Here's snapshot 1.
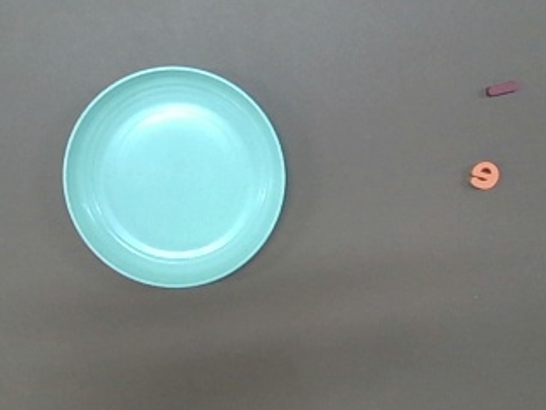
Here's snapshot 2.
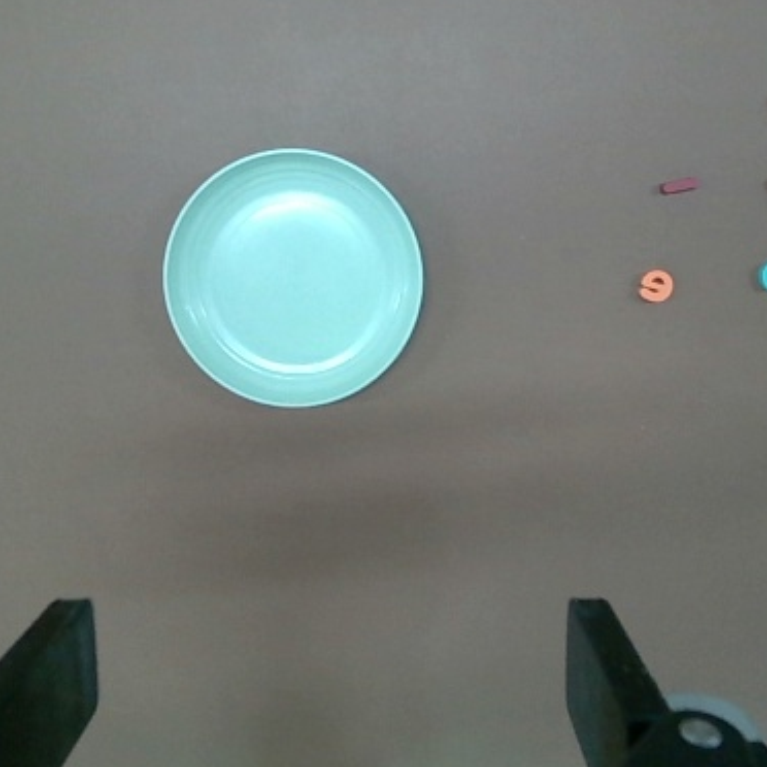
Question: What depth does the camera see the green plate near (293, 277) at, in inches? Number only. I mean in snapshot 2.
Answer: 24.7

